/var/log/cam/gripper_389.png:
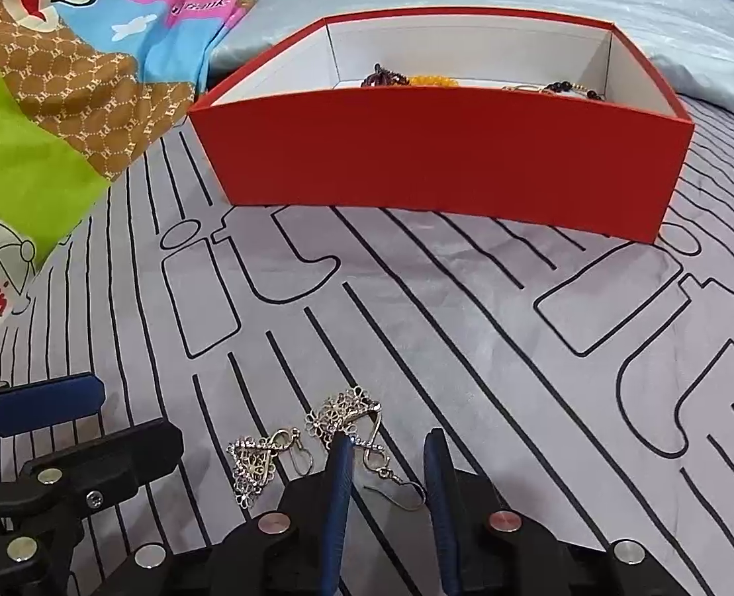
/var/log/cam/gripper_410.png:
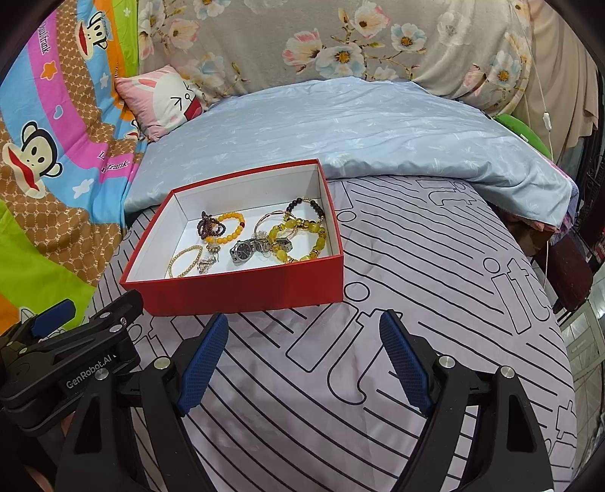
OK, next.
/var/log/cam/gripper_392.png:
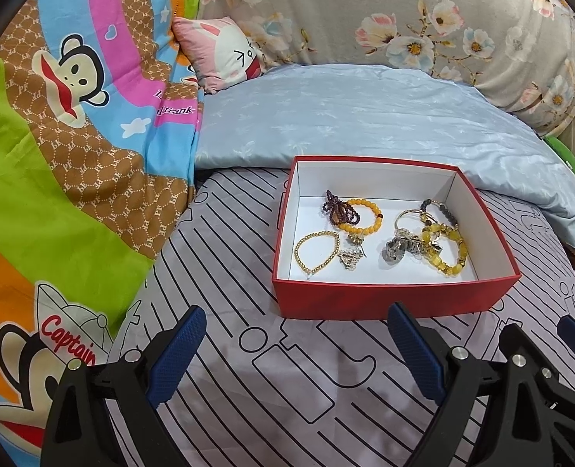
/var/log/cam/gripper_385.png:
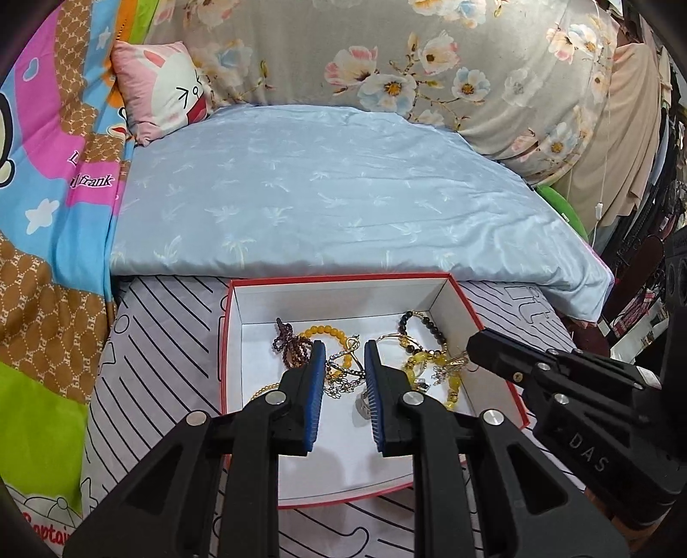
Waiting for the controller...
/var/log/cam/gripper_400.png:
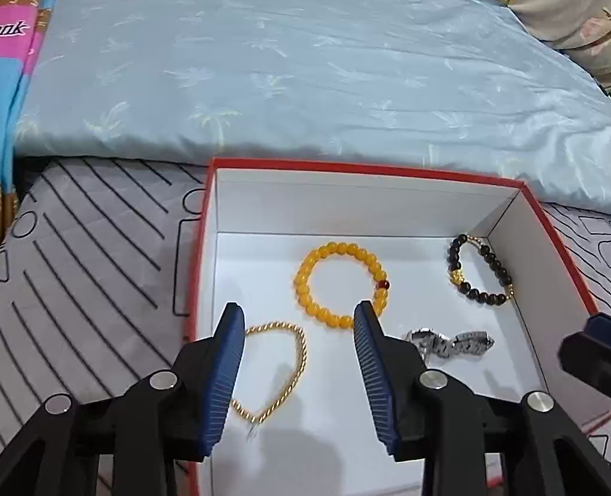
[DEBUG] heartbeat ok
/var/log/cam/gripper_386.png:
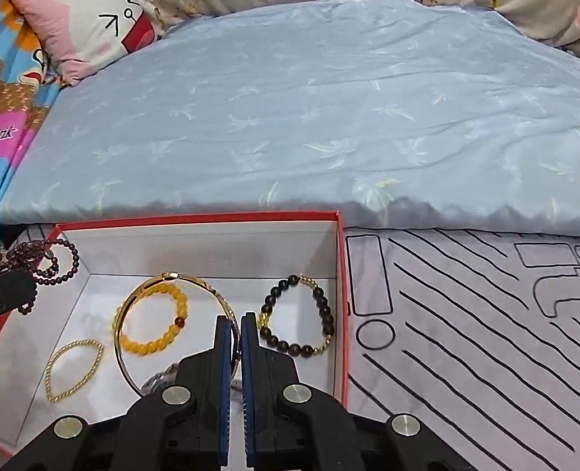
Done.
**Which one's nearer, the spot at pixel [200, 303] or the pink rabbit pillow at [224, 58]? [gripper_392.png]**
the spot at pixel [200, 303]

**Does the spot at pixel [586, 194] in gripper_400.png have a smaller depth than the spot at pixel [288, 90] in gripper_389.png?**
no

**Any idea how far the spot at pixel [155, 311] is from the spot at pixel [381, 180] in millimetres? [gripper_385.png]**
444 mm

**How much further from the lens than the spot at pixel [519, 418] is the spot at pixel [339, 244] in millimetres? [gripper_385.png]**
160 mm

